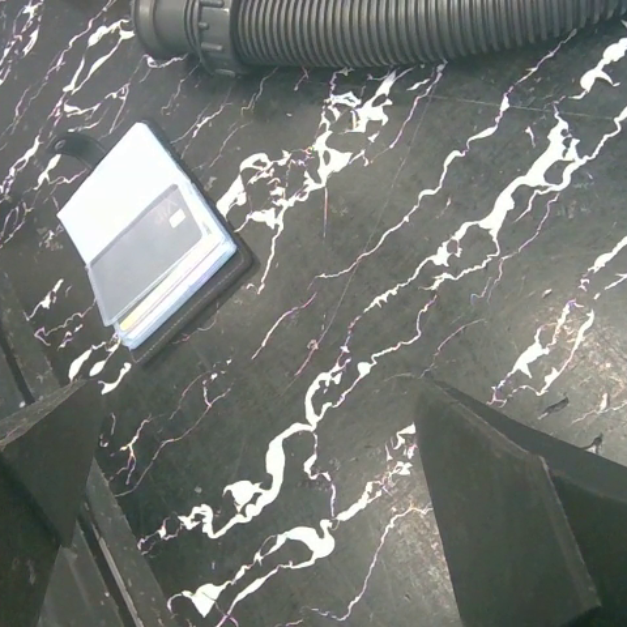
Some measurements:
Quick sanity check: is the hose near column 310, row 33 closer than 41 centimeters to the end effector tips?
Yes.
